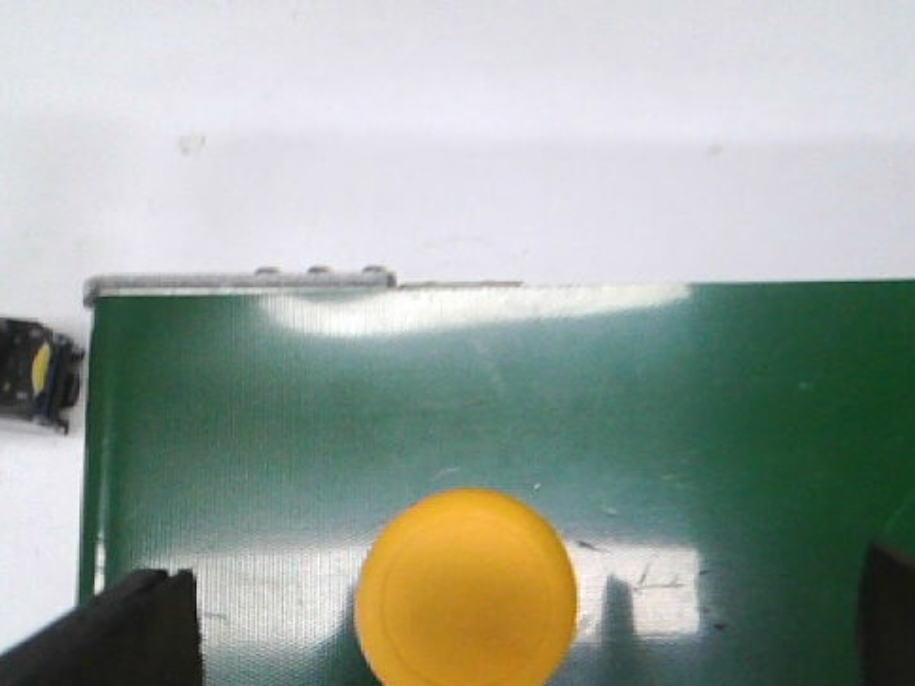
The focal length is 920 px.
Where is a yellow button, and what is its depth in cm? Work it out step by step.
Position in the image: (469, 581)
Endpoints: (356, 604), (575, 604)
Span in the image = 575 - 356 = 219 px
Real span ≈ 3.7 cm
Depth = focal length × real span / span in the image = 920 × 3.7 / 219 = 15.5 cm
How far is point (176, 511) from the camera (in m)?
0.23
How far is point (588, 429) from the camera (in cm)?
23.8
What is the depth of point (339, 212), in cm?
31.4
